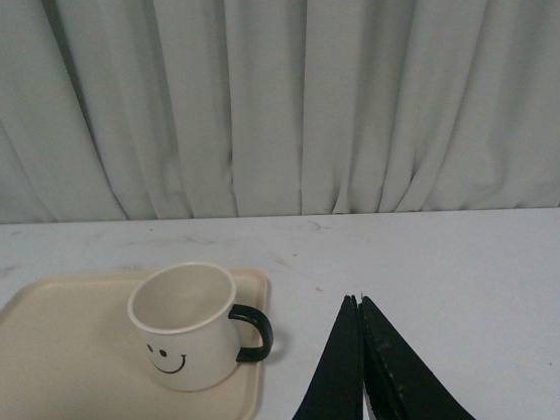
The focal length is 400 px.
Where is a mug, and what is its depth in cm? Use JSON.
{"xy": [183, 309], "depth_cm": 41.7}
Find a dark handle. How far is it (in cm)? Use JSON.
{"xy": [252, 315], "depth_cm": 35.1}
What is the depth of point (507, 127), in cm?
54.9
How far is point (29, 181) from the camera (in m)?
0.589
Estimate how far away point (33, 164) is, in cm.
56.5
